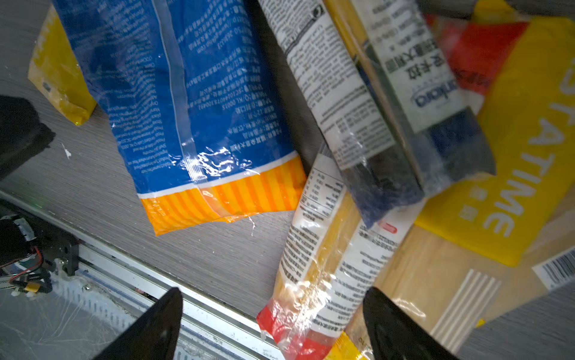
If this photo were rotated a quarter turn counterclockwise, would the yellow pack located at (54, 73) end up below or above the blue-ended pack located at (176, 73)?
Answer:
below
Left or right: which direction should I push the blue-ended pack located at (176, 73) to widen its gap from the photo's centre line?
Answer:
left
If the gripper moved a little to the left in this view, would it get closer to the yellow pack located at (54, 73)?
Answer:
yes
